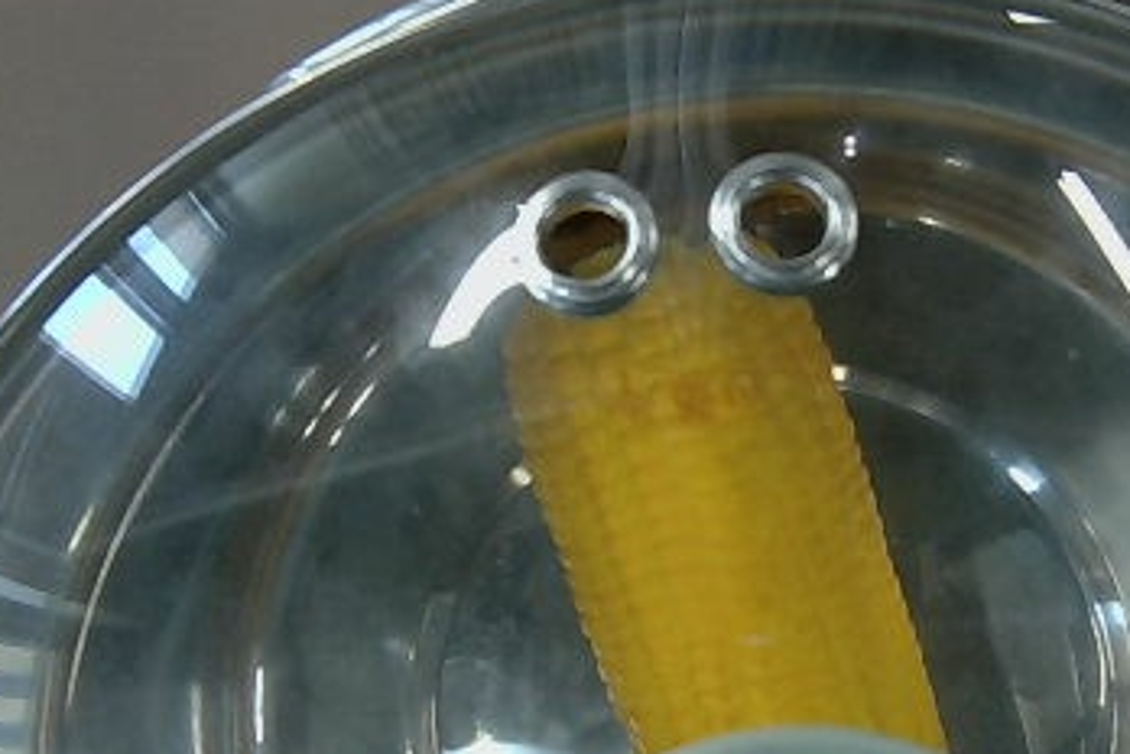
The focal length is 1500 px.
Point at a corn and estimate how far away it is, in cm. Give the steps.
Location: (690, 450)
Edges: (569, 575), (866, 481)
Apparent size = sqrt((866 - 569)^2 + (575 - 481)^2) = 312 px
Physical size: about 4.8 cm
Depth = focal length * physical size / apparent size = 1500 * 4.8 / 312 = 23.1 cm
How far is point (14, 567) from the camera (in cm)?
20.1
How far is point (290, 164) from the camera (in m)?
0.190
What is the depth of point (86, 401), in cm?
19.7
